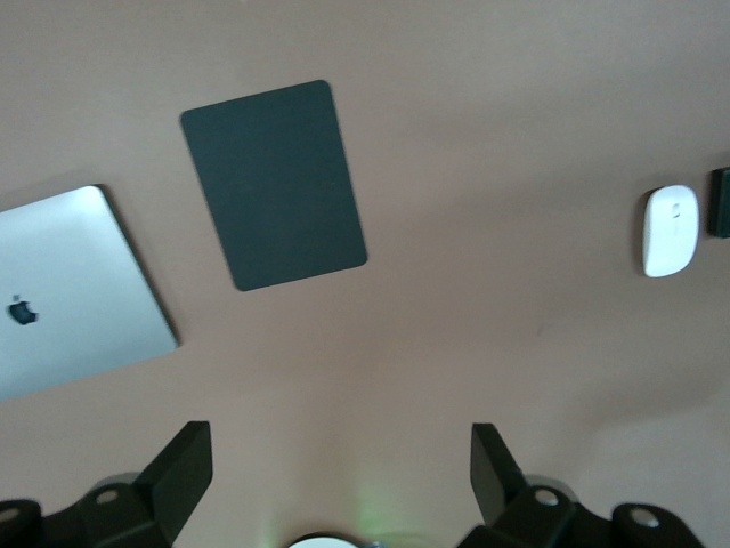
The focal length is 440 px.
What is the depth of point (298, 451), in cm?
62.2
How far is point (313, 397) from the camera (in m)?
0.593
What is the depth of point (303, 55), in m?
0.451
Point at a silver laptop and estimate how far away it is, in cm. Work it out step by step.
Pixel: (80, 314)
Edge pixels: (40, 200), (89, 374)
Apparent span = √((89 - 40)² + (374 - 200)²) = 181 px
Actual span ≈ 21.7 cm
Depth = focal length · actual span / apparent span = 440 · 21.7 / 181 = 52.8 cm
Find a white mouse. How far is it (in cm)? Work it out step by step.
Pixel: (673, 208)
Edge pixels: (671, 186), (671, 273)
Apparent span = 273 - 186 = 87 px
Actual span ≈ 10.8 cm
Depth = focal length · actual span / apparent span = 440 · 10.8 / 87 = 54.6 cm
